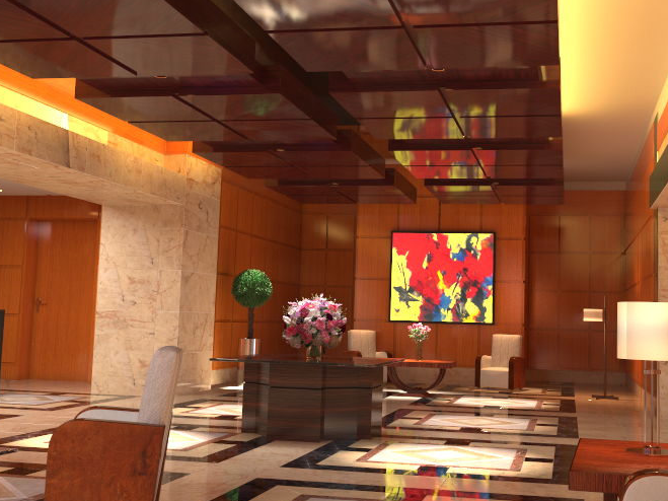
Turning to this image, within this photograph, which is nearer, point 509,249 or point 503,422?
point 503,422

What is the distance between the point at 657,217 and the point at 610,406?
3.07 metres

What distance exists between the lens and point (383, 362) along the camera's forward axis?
8678mm

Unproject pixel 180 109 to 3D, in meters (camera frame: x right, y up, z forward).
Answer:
(-1.59, 1.48, 9.47)

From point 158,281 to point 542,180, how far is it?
5.95 meters

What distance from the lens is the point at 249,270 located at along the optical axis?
15291 millimetres

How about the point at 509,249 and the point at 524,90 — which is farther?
the point at 509,249

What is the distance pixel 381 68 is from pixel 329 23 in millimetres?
1180

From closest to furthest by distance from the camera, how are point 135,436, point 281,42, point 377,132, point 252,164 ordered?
point 135,436, point 281,42, point 377,132, point 252,164

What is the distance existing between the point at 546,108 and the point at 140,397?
23.3 feet

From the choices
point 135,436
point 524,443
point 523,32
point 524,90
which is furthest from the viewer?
point 524,443

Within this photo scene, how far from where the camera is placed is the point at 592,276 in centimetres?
1830

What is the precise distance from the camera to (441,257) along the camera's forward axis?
664 inches

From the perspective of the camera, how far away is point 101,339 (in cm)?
1337

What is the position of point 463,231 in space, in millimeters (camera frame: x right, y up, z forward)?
(2447, 353, 16803)

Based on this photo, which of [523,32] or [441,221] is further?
[441,221]

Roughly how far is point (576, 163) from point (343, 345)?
6420mm

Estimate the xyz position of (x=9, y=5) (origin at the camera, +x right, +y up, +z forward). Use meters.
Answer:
(-2.28, 1.73, 6.47)

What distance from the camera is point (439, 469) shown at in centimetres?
706

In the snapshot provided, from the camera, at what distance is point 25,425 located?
9.27 meters

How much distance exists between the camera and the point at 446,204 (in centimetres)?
1700

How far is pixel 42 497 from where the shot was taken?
571cm

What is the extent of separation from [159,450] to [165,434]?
1.11ft
